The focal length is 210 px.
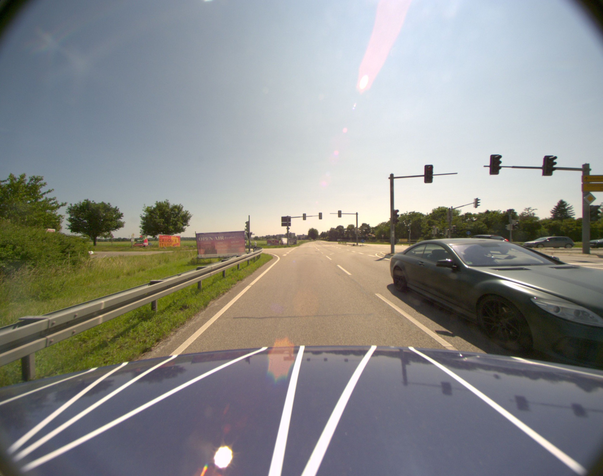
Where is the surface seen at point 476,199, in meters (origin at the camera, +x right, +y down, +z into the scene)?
(24.15, -5.66, 29.46)

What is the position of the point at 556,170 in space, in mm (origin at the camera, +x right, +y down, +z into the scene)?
(18157, -5014, 15151)

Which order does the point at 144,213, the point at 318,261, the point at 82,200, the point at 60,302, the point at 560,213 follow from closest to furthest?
1. the point at 60,302
2. the point at 318,261
3. the point at 144,213
4. the point at 82,200
5. the point at 560,213

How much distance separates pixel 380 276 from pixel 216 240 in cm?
1141

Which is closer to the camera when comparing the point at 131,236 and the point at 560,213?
the point at 131,236

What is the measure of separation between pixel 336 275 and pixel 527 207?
95938mm

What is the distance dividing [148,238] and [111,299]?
4267 centimetres

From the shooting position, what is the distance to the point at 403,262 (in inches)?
201

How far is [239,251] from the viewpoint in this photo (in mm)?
14789

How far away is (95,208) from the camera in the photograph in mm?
55794

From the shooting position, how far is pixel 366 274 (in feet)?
29.6

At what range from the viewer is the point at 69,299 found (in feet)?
21.7

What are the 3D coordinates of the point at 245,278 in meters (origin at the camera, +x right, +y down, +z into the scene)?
(-2.35, 1.56, 8.70)

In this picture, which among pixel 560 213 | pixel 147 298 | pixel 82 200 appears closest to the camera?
pixel 147 298

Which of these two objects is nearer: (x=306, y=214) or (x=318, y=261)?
(x=318, y=261)

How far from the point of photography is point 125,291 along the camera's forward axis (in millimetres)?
7620

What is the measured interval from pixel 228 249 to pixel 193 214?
46.4m

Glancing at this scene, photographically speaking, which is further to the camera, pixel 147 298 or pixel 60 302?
pixel 60 302

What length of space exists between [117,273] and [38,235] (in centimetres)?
459

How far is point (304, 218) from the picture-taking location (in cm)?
4511

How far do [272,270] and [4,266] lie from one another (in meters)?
10.2

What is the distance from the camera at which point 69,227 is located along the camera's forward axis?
53149 millimetres

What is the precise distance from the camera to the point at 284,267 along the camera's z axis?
1194 cm
